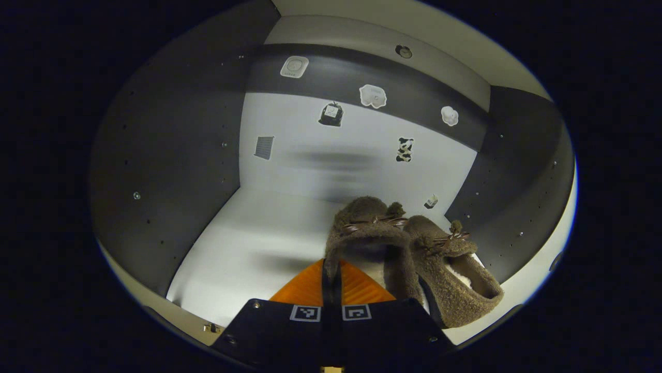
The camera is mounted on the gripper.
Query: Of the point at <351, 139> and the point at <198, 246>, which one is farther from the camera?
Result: point at <351, 139>
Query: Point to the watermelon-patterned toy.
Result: Watermelon-patterned toy not found
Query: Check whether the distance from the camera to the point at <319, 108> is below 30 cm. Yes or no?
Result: Yes
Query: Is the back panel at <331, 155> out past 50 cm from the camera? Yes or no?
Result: No
